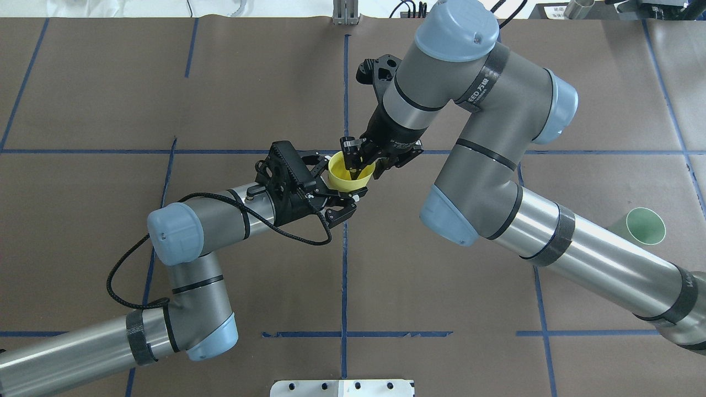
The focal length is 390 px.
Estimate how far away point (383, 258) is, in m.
0.81
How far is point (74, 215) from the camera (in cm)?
83.5
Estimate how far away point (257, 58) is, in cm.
98.8
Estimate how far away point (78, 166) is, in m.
0.88
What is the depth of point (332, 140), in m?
0.91
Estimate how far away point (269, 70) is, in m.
0.98
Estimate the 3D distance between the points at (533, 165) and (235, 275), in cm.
70.3
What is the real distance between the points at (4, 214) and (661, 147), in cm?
148.5
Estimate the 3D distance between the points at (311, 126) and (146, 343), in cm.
57.3
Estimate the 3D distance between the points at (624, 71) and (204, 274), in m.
1.09
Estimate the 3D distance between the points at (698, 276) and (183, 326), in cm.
67.1
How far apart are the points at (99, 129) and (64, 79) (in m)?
0.19
